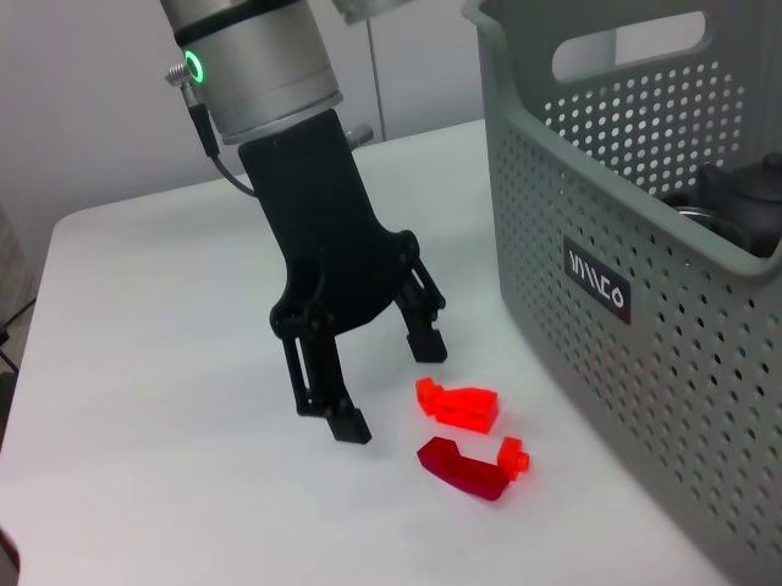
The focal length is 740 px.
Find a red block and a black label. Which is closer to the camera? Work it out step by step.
Red block: pixel (482, 479), depth ~ 37.0 cm
Black label: pixel (609, 287), depth ~ 31.8 cm
Depths: 31.8 < 37.0
Answer: black label
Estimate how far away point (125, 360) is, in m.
0.51
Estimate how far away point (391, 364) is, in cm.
47.1
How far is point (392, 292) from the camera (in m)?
0.38
